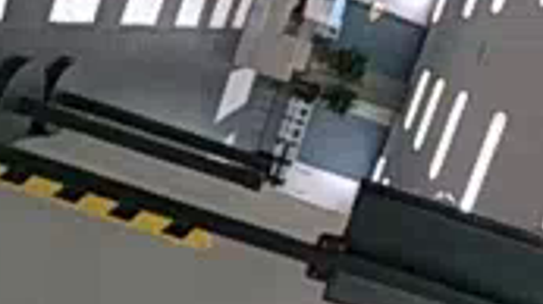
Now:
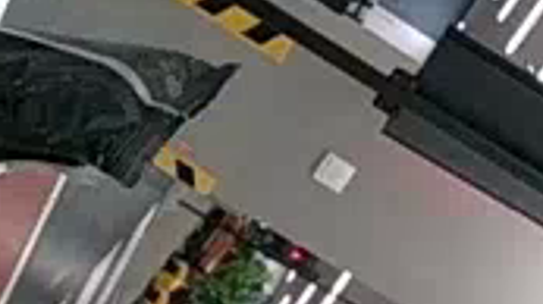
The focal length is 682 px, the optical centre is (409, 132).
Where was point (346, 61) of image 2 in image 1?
[270, 239]
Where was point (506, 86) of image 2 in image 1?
[433, 223]
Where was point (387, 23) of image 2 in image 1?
[308, 177]
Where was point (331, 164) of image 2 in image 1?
out of view
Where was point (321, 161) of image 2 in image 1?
out of view
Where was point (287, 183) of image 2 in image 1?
out of view
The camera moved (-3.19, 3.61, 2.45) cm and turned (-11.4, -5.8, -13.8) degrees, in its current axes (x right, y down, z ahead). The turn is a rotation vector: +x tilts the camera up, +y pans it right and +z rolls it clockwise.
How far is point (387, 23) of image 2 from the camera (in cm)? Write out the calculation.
In image 1: (308, 177)
Lens distortion: small
Corrected for the turn = (308, 177) rotated by (11.4, 5.8, 13.8) degrees = (385, 25)
Disparity in x = 385 - 387 = -2 px, too small to triangulate
Depth ≈ 1336.3 cm
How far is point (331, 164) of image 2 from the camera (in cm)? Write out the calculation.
In image 1: out of view, so can't triangulate
Depth ≈ 249.8 cm
